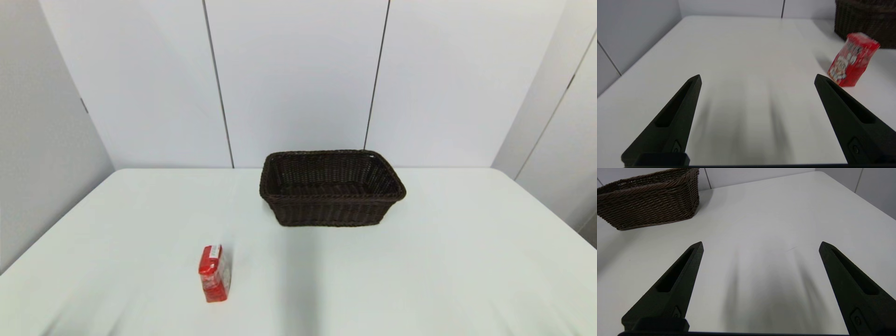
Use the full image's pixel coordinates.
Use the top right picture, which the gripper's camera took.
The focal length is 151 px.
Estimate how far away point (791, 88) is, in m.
0.279
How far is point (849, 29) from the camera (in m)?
0.405
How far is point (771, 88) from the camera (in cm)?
27.8
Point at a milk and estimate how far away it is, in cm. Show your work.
Pixel: (853, 61)
Endpoints: (839, 52), (866, 68)
Size in the image = √((866 - 839)² + (68 - 52)²) = 31 px
Real size ≈ 5.3 cm
Distance = focal length · real size / size in the image = 151 · 5.3 / 31 = 25.8 cm
